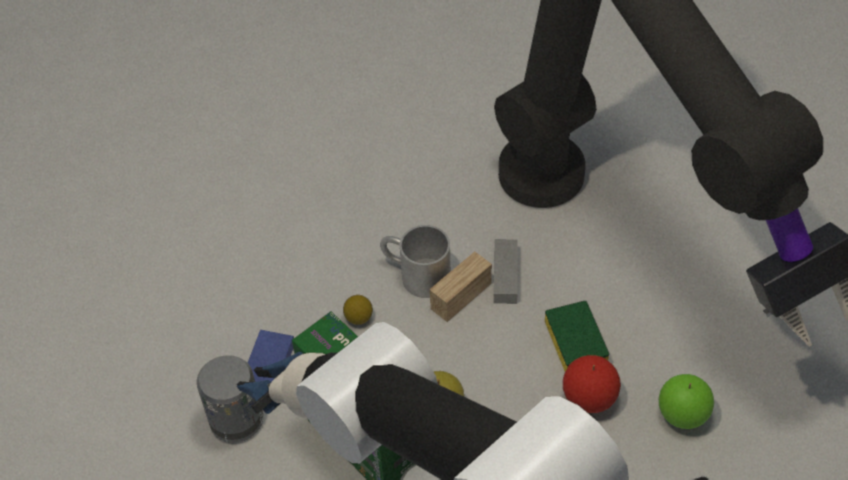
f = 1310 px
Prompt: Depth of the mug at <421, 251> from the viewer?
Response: Roughly 1.93 m.

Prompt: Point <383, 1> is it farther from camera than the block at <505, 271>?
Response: Yes.

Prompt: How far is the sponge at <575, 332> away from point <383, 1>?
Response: Roughly 0.77 m.

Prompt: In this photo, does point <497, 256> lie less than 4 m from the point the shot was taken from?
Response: Yes.

